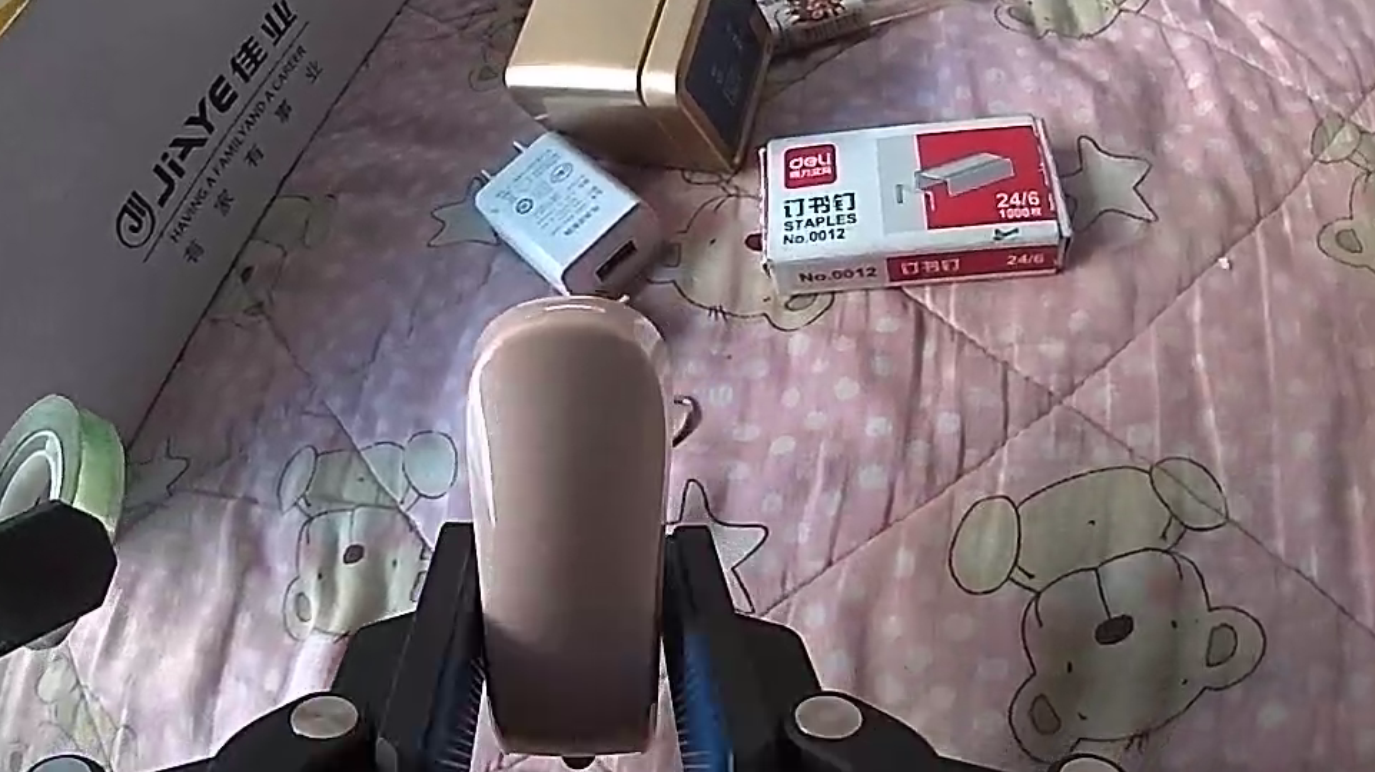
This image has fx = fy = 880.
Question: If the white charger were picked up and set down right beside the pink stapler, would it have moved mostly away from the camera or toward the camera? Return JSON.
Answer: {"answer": "toward the camera"}

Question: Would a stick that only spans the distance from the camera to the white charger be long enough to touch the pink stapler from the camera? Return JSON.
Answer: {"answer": "yes"}

